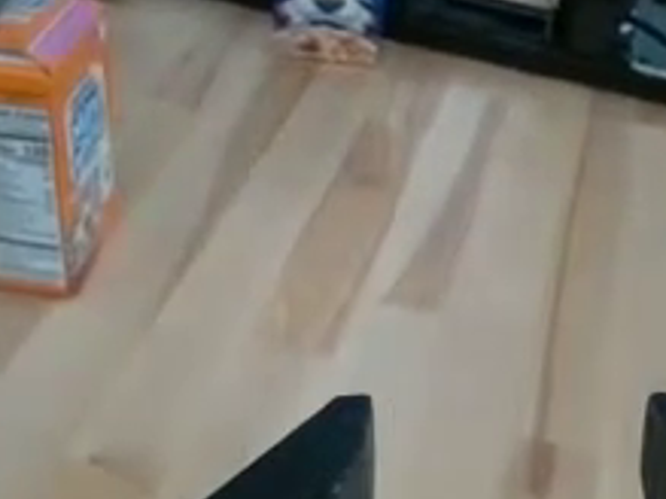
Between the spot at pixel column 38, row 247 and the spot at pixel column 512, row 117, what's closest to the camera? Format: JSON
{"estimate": "spot at pixel column 38, row 247"}
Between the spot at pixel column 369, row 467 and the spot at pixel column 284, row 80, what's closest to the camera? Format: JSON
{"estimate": "spot at pixel column 369, row 467"}
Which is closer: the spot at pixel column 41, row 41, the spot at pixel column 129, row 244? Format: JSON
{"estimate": "spot at pixel column 41, row 41"}
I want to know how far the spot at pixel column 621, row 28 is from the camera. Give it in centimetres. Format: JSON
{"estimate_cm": 70.7}
